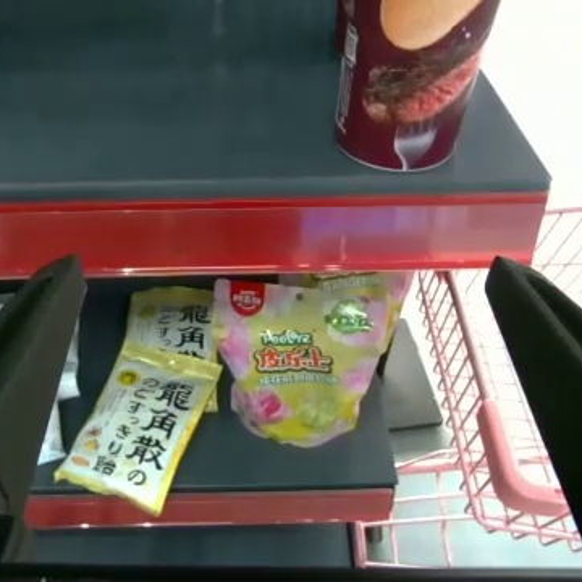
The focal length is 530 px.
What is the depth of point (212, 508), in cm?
59.5
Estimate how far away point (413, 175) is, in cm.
27.5
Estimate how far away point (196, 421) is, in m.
0.62
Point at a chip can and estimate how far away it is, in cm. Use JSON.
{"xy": [411, 39], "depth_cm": 23.3}
